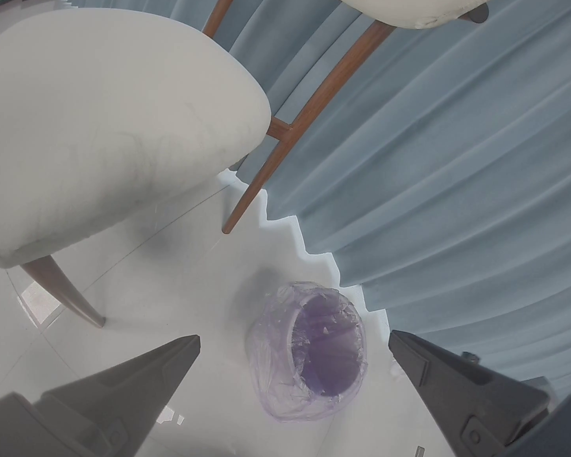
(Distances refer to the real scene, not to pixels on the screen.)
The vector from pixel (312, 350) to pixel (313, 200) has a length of 48 cm.
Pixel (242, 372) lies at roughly 45 cm from the camera.
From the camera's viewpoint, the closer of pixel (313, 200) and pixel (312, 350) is pixel (312, 350).
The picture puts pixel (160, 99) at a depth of 14 cm.
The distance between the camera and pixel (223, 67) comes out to 24 cm.
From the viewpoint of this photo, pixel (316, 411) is 29 cm away.
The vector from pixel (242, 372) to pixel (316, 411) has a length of 24 cm.
